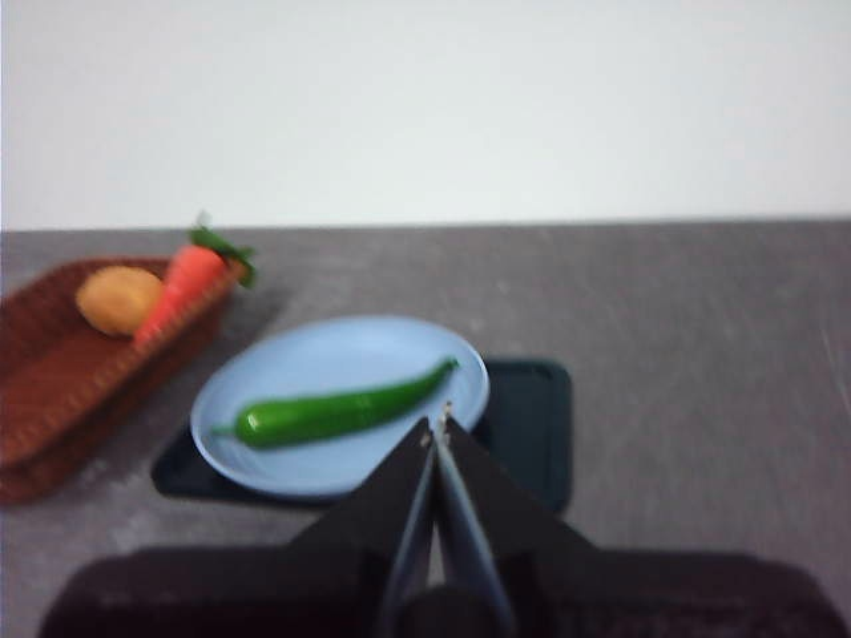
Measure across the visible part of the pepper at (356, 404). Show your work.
Actual size ≈ 14.2 cm
Opposite edges: (231, 434), (437, 386)
Size in pixels = √((437 − 231)² + (434 − 386)²) = 212 px
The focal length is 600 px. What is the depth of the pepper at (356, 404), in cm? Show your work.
Depth = focal length × actual size ÷ size in pixels = 600 × 14.2 ÷ 212 = 40.2 cm
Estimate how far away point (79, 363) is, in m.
0.52
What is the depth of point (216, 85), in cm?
73.0
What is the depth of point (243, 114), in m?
0.74
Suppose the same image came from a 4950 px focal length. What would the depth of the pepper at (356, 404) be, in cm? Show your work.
Depth = focal length × actual size ÷ size in pixels = 4950 × 14.2 ÷ 212 = 331.6 cm
